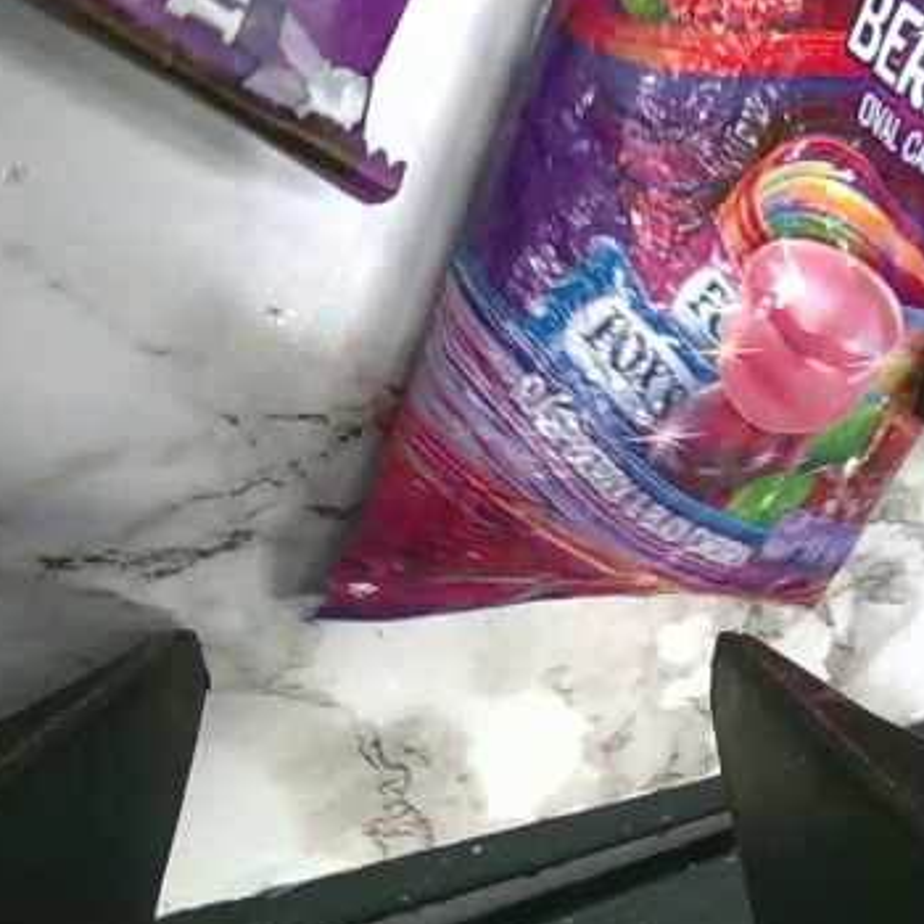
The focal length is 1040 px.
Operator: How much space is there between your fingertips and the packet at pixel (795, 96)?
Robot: approx. 0.095 metres
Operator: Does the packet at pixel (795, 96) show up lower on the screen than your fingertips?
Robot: no
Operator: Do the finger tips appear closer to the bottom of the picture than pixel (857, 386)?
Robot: yes
